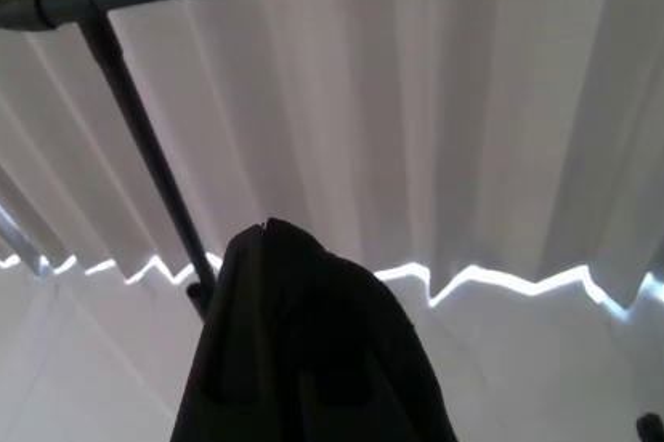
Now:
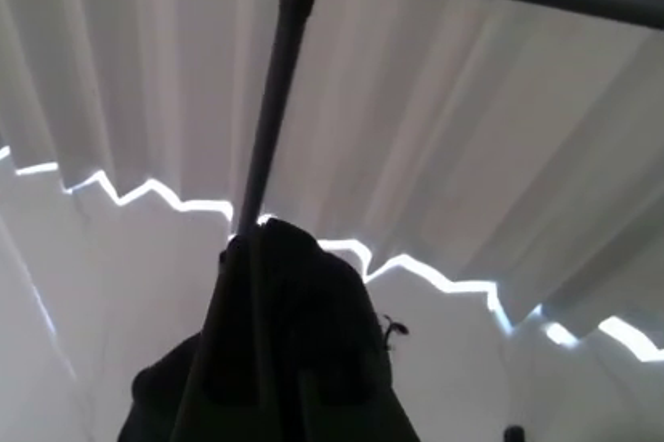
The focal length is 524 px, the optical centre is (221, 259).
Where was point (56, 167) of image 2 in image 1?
[114, 263]
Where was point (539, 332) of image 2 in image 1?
[660, 308]
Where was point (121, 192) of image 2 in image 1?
[174, 272]
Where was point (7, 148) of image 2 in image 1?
[73, 256]
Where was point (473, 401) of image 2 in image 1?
[590, 400]
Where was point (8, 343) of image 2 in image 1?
[97, 426]
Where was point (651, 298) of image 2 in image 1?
out of view
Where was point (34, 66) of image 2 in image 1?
[67, 176]
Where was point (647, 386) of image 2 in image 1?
out of view
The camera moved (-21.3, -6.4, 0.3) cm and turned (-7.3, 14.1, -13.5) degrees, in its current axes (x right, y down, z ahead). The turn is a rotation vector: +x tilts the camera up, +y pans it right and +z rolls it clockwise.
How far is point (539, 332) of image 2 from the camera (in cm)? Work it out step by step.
In image 1: (660, 308)
Lens distortion: small
With the camera's turn undone = (660, 308) rotated by (7.3, -14.1, 13.5) degrees = (460, 311)
Shift in x = 460 - 539 = -79 px
Pixels from centre = 460 - 221 = 239 px
Depth = (focal length × move right - pixels from centre × move ahead) / shift = (524 × (-21.3) - 239 × 0.3) / (-79) = (-11161.2 - 71.7) / (-79) = -11232.9 / (-79) = 142.2 cm
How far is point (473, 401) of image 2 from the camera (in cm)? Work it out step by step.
In image 1: (590, 400)
Lens distortion: small
With the camera's turn undone = (590, 400) rotated by (7.3, -14.1, 13.5) degrees = (388, 375)
Shift in x = 388 - 473 = -85 px
Pixels from centre = 388 - 221 = 167 px
Depth = (focal length × move right - pixels from centre × move ahead) / shift = (524 × (-21.3) - 167 × 0.3) / (-85) = (-11161.2 - 50.1) / (-85) = -11211.3 / (-85) = 131.9 cm
